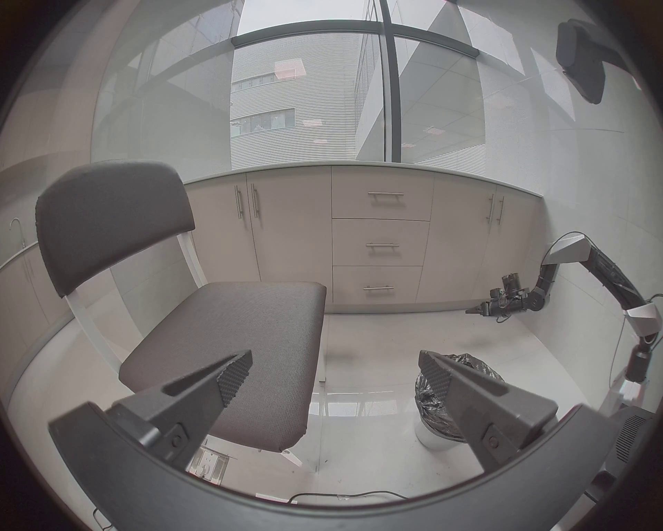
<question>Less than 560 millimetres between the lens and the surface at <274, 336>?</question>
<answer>yes</answer>
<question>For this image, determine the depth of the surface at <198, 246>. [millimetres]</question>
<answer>Roughly 817 millimetres.</answer>
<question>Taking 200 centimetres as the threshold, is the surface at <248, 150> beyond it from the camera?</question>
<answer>no</answer>
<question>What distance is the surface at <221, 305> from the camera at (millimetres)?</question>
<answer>Looks like 370 millimetres.</answer>
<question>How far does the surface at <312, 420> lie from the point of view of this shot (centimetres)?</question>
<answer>I'd say 49.0 centimetres.</answer>
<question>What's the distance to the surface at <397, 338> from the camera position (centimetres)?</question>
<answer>The surface at <397, 338> sits about 83.8 centimetres away.</answer>
